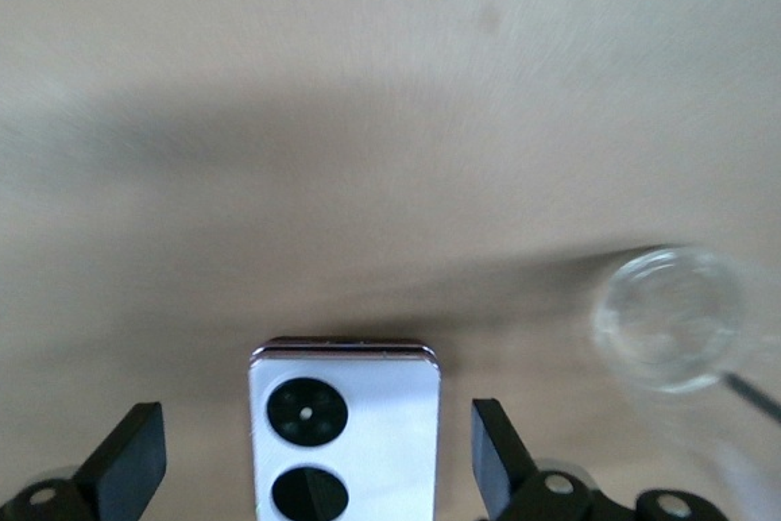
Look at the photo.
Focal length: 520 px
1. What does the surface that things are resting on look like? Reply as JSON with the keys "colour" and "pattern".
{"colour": "beige-grey", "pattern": "plain"}
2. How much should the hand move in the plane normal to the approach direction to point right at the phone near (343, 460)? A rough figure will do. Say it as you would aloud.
Right by one centimetre; down by four centimetres.
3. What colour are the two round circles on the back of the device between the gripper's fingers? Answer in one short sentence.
The two circles are black.
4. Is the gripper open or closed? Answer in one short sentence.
The gripper is open.
